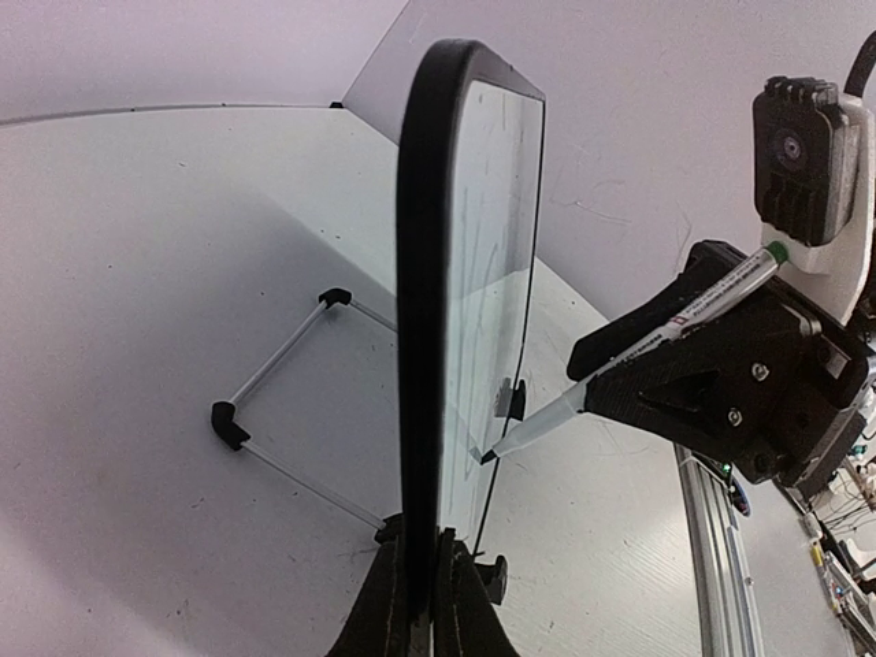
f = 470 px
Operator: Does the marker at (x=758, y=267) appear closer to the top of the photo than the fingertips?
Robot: Yes.
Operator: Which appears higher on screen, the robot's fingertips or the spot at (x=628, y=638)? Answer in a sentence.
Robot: The robot's fingertips are higher in the picture.
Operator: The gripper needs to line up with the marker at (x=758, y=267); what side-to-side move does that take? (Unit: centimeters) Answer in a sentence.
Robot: Compared with the fingertips, the marker at (x=758, y=267) sits off to the side by 12 centimeters right.
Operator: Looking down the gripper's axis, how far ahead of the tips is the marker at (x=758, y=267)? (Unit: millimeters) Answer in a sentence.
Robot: Moving straight along its axis, the tool tip reaches the level of the marker at (x=758, y=267) after 68 millimeters.
